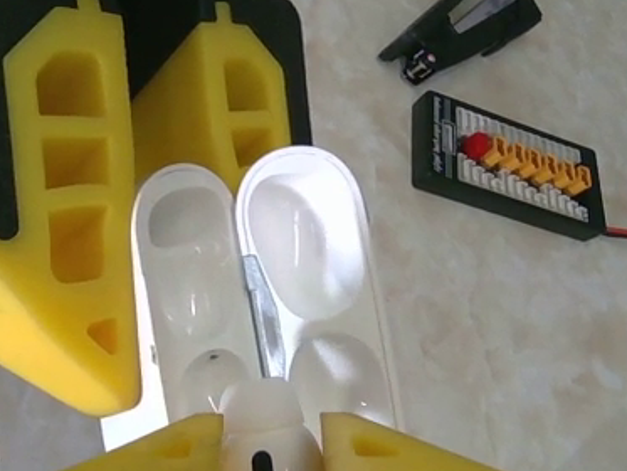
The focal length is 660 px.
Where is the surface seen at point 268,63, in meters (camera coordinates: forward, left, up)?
(0.124, 0.009, 0.033)

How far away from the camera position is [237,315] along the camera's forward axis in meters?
0.110

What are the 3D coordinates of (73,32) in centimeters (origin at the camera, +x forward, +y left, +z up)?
(9.5, 3.6, 3.0)

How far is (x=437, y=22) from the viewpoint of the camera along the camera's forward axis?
0.449 metres

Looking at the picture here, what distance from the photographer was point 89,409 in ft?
0.343

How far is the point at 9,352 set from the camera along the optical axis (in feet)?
0.323

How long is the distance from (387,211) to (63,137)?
32.7 cm

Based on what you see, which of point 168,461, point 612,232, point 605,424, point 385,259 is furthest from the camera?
point 612,232

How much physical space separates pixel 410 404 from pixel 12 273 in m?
0.307

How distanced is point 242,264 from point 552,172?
1.253 feet

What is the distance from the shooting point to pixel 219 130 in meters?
0.115

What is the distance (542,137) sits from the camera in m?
0.471

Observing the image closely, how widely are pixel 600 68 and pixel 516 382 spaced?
0.305m

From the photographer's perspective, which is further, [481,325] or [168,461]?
[481,325]

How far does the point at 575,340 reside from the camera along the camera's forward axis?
1.437 feet

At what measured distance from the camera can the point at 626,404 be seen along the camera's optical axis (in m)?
0.437

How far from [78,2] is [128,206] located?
0.032 m

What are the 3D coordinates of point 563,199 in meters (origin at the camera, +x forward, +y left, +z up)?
(0.458, -0.169, 0.025)

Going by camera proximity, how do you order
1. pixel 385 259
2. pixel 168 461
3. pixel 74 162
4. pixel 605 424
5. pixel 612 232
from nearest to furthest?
pixel 168 461
pixel 74 162
pixel 385 259
pixel 605 424
pixel 612 232

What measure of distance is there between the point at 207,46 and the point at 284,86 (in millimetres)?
19

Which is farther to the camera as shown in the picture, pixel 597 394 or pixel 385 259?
pixel 597 394

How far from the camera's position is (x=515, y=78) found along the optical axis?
0.513 metres
